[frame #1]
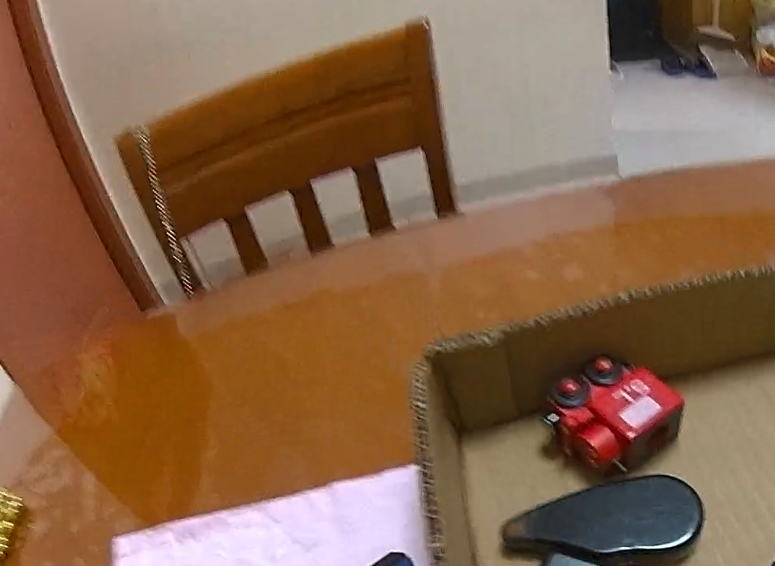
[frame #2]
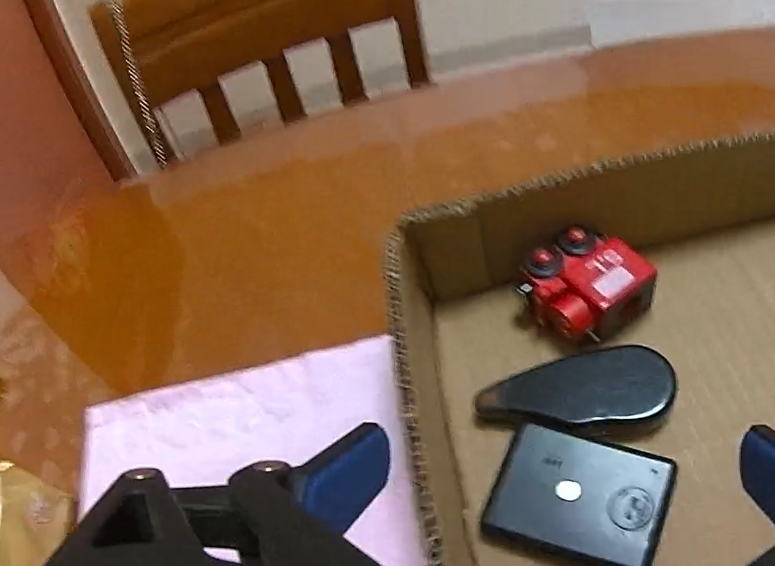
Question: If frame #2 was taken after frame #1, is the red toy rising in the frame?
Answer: yes

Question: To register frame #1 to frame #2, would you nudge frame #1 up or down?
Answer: up

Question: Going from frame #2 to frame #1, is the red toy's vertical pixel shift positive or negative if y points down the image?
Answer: positive

